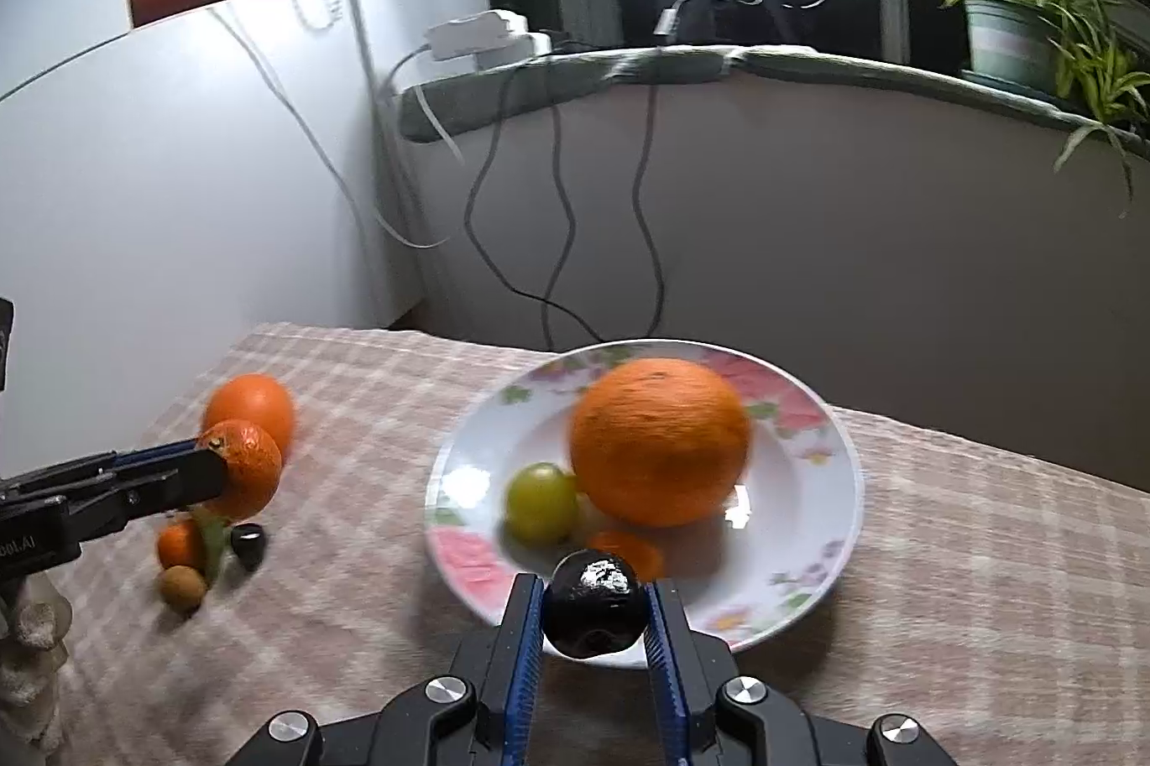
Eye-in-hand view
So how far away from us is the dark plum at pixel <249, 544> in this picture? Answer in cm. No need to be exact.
It's about 23 cm away.

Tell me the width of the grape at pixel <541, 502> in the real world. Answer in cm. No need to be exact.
Somewhere near 3 cm.

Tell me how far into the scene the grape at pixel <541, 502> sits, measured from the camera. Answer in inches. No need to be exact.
8 in from the camera.

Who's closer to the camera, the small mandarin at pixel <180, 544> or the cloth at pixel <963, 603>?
The cloth is closest.

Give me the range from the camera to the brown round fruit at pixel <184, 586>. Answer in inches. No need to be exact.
It's about 8 in away.

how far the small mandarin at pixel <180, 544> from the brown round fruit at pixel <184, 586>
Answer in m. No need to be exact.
About 0.03 m, straight-line.

